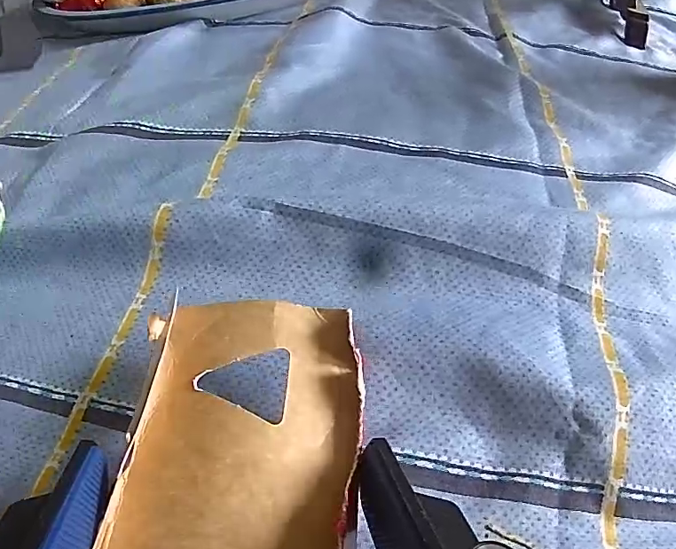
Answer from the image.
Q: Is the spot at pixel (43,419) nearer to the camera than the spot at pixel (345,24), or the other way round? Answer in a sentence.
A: Between the spot at pixel (43,419) and the spot at pixel (345,24), the nearer to the camera turns out to be the spot at pixel (43,419).
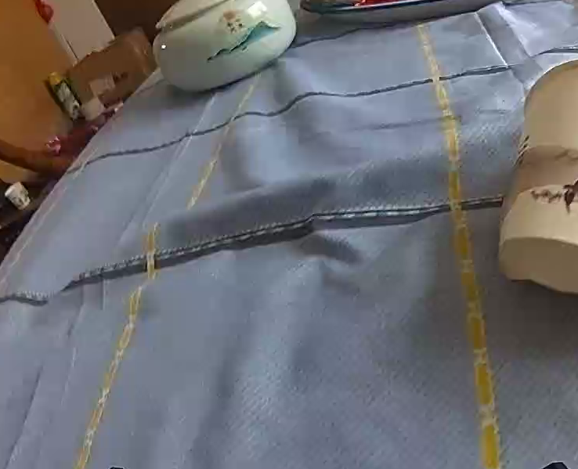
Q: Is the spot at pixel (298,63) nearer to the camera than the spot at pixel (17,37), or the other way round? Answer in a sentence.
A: Between the spot at pixel (298,63) and the spot at pixel (17,37), the nearer to the camera turns out to be the spot at pixel (298,63).
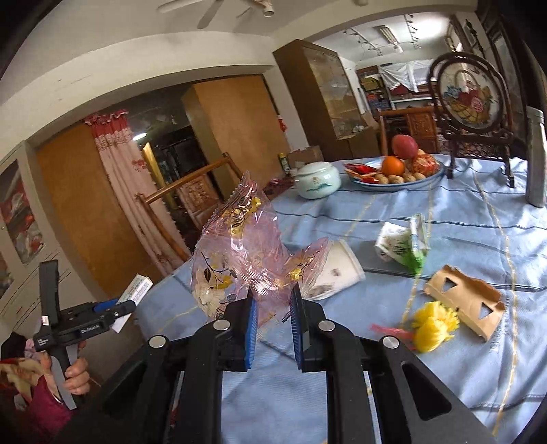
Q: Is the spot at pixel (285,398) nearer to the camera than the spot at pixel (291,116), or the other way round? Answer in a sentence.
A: Between the spot at pixel (285,398) and the spot at pixel (291,116), the nearer to the camera turns out to be the spot at pixel (285,398).
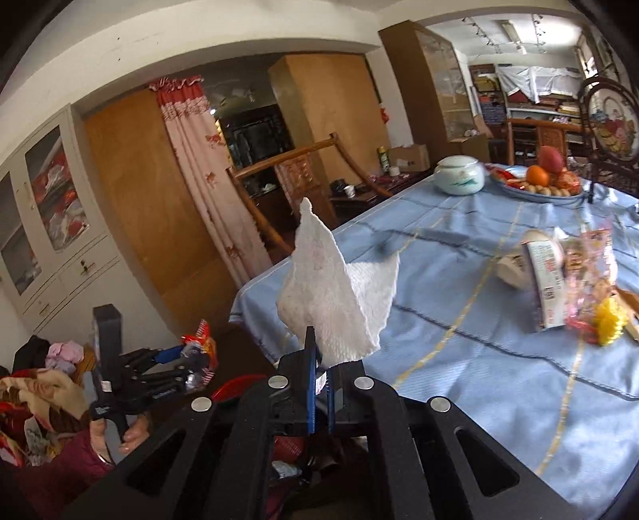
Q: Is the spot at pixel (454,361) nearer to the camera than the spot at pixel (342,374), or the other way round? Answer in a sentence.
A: Between the spot at pixel (454,361) and the spot at pixel (342,374), the nearer to the camera turns out to be the spot at pixel (342,374).
